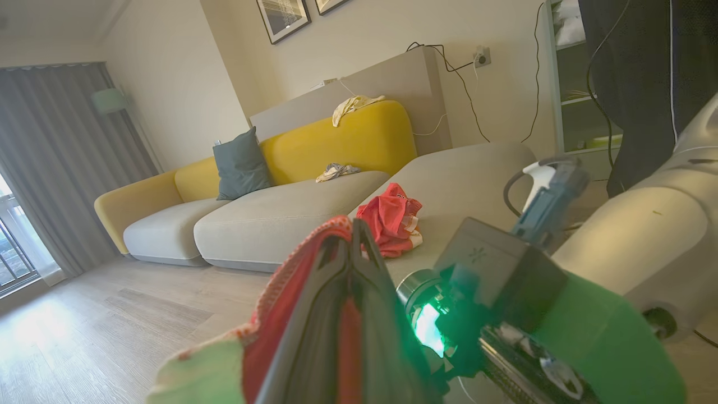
Estimate the distance between the camera and the point at [52, 63]. Tell me briefly. -> I'd say 242 centimetres.
What distance separates the point at [269, 114] from the camera? Tell me briefly. -> 204 centimetres.
Depth reading at the point at [68, 206]? Tell me briefly. -> Close to 249 centimetres.
Looking at this photo, what's the depth of the point at [325, 98]? Tell me briefly. -> Its depth is about 178 centimetres.
Which object has the greater depth, the point at [291, 73] or the point at [280, 193]? Tell me briefly. -> Farther: the point at [291, 73]
